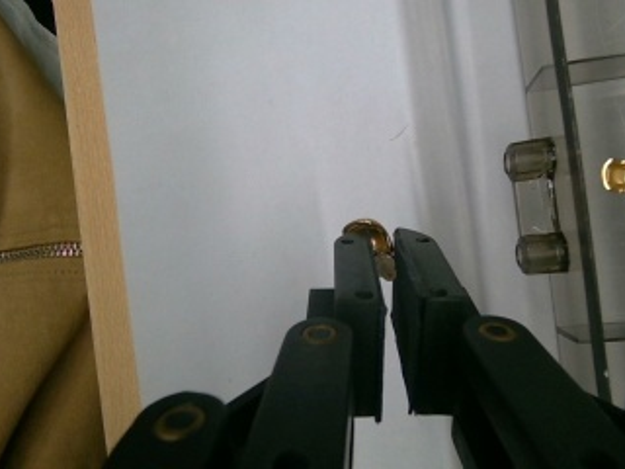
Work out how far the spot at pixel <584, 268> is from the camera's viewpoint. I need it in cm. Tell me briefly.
That's 9.7 centimetres.
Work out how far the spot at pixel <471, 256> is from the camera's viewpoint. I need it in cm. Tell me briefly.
That's 15.1 centimetres.
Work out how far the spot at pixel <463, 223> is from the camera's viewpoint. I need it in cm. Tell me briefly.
That's 15.2 centimetres.
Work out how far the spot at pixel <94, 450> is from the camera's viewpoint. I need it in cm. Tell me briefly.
That's 20.0 centimetres.
